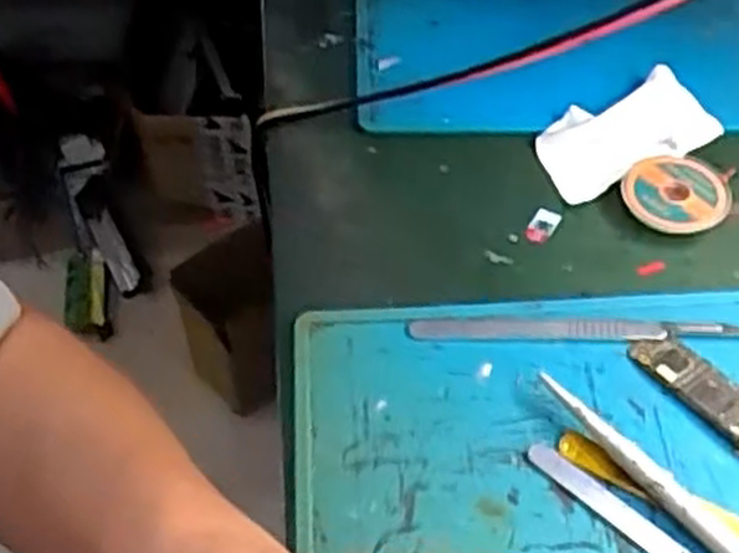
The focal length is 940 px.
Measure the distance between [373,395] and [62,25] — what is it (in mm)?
1372

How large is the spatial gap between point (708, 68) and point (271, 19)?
22.7cm

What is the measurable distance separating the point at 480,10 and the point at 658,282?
20.6 cm

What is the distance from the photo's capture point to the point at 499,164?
43.2cm

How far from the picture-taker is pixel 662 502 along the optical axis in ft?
1.005

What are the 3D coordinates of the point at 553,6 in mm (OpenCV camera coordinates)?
(102, -149, 522)

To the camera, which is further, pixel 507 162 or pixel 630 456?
pixel 507 162

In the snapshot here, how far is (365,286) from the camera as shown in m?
0.385

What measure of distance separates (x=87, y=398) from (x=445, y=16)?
286 mm

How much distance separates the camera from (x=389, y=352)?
0.358m

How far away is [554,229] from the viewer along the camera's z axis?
0.404m

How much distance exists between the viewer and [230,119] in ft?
4.182

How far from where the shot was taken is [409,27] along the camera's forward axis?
0.505 meters

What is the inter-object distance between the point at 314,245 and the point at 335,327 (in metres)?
0.053

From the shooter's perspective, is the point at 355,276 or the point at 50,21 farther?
the point at 50,21

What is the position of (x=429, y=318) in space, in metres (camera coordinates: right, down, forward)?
(0.023, 0.016, 0.364)

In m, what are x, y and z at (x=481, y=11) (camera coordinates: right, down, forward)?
(0.061, -0.143, 0.511)

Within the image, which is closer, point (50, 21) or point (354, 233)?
point (354, 233)

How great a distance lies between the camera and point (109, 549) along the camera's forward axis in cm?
27.6

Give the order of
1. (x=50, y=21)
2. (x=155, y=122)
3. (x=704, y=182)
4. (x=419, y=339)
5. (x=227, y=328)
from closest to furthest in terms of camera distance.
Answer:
(x=419, y=339) → (x=704, y=182) → (x=227, y=328) → (x=155, y=122) → (x=50, y=21)

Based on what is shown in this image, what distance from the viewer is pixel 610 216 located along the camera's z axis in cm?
40.5

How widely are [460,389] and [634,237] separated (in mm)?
112

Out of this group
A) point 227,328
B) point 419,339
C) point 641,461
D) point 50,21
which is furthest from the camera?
point 50,21
